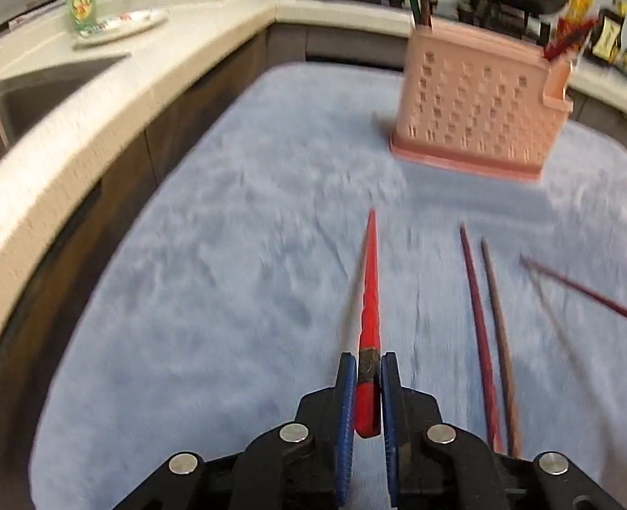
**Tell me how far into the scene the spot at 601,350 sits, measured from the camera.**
I'd say 8.6 inches.

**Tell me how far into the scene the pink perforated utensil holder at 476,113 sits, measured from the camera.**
I'd say 12.6 inches.

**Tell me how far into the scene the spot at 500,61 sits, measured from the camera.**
I'd say 10.6 inches.

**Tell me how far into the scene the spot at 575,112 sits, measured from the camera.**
I'd say 27.8 inches.

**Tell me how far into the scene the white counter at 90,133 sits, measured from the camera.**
I'd say 10.8 inches.

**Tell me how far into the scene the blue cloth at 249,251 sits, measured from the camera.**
I'd say 11.1 inches.

